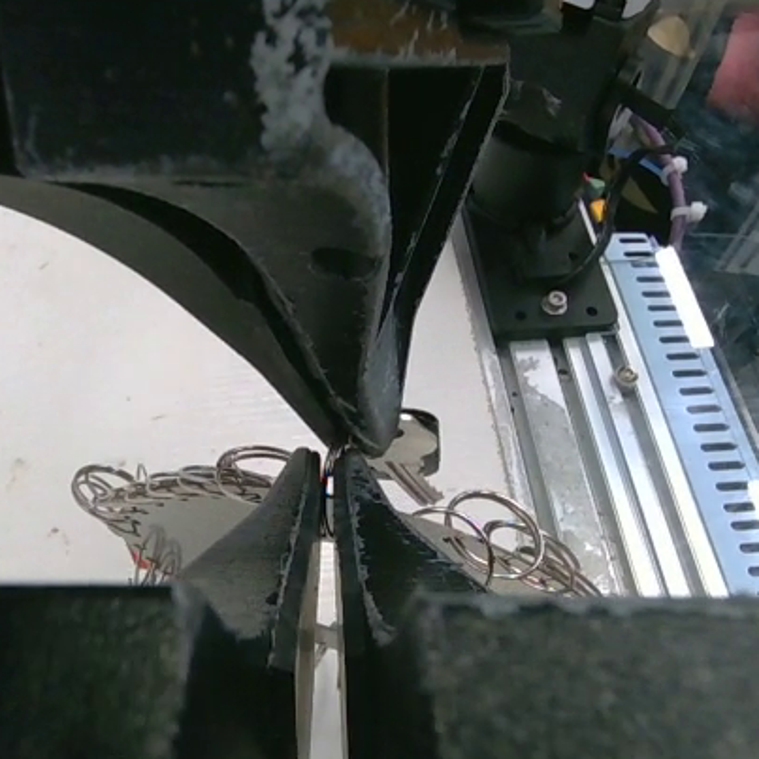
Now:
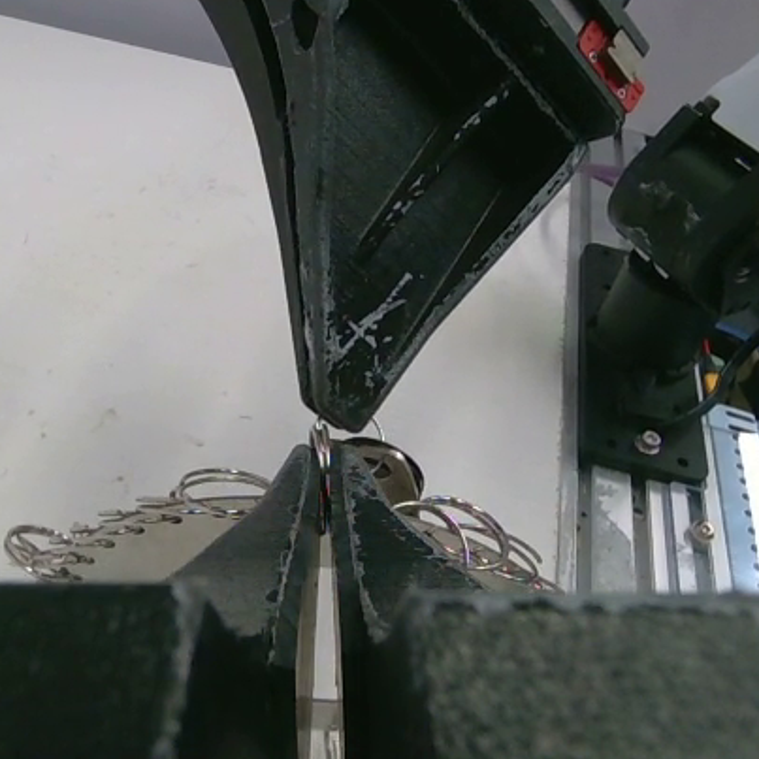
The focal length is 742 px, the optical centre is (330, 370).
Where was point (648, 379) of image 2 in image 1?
[538, 234]
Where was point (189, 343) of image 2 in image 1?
[72, 357]
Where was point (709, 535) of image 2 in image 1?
[633, 378]
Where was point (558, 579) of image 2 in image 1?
[508, 473]
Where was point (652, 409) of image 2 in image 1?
[550, 267]
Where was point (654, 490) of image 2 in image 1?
[572, 347]
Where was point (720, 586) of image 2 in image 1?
[655, 425]
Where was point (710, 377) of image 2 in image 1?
[596, 206]
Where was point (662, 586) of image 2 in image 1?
[603, 442]
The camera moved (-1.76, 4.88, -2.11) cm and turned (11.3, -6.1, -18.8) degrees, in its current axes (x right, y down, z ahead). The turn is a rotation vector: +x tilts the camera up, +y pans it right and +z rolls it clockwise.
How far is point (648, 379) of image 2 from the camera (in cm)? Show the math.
Same point in image 1: (538, 234)
Lens distortion: small
With the camera's turn undone = (538, 234) rotated by (-11.3, 6.1, 18.8) degrees = (633, 466)
Shift in y = 466 - 379 = 87 px
Pixels from centre = 466 - 370 = 96 px
Depth = (focal length * move down - pixels from centre * move ahead) / shift = (742 * 4.88 - 96 * (-2.11)) / 87 = (3620.96 - (-202.56)) / 87 = 3823.52 / 87 = 43.9 cm
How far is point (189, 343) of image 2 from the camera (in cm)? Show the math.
Same point in image 1: (72, 357)
Lens distortion: small
With the camera's turn undone = (72, 357) rotated by (-11.3, 6.1, 18.8) degrees = (149, 432)
Shift in y = 432 - 343 = 89 px
Pixels from centre = 432 - 370 = 62 px
Depth = (focal length * move down - pixels from centre * move ahead) / shift = (742 * 4.88 - 62 * (-2.11)) / 89 = (3620.96 - (-130.82)) / 89 = 3751.78 / 89 = 42.2 cm
